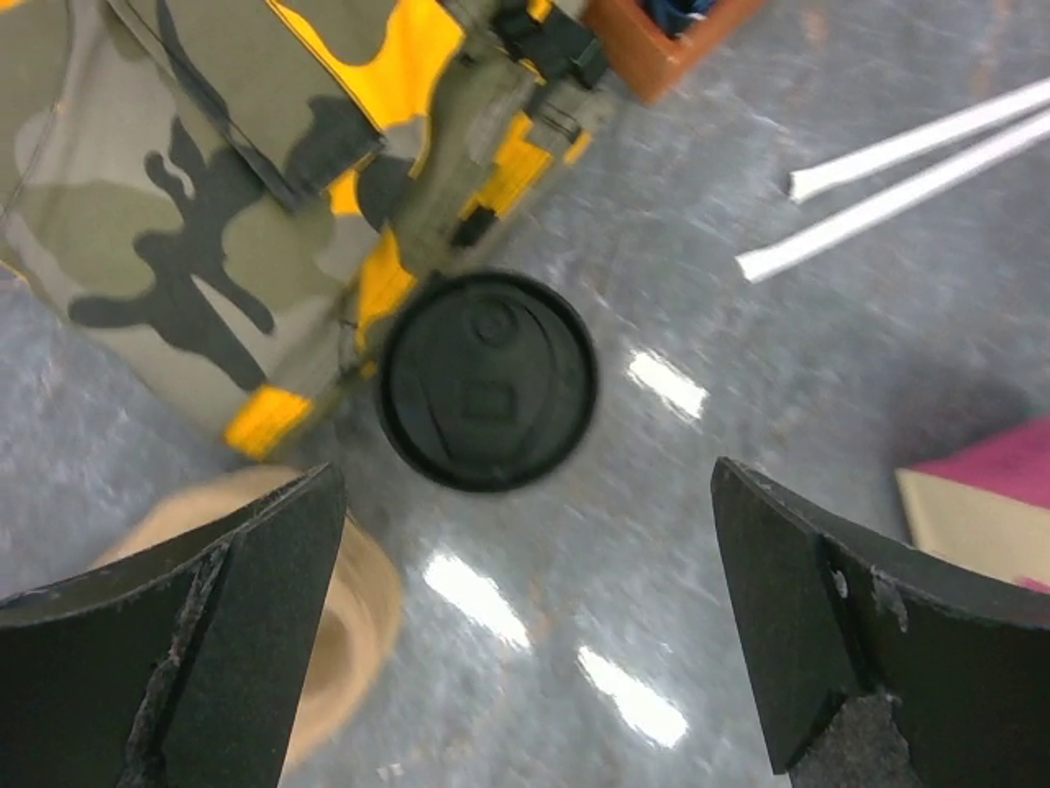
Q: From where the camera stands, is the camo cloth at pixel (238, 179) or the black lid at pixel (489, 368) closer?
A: the black lid
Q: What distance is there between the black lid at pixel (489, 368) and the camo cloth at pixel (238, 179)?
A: 16 cm
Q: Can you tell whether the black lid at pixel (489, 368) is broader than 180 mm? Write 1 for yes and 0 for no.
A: 0
